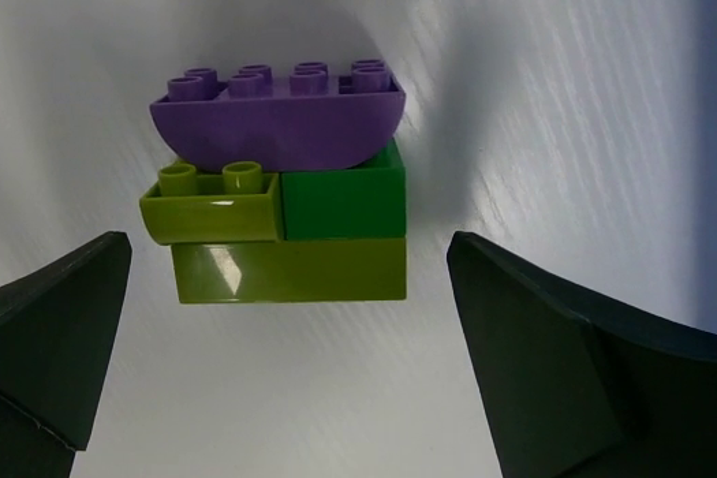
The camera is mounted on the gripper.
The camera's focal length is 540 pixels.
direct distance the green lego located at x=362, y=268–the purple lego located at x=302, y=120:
43 mm
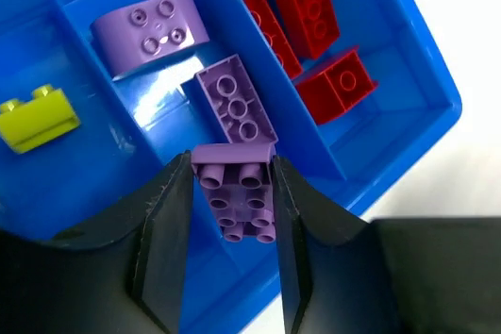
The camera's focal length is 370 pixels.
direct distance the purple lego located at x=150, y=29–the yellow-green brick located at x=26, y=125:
78 mm
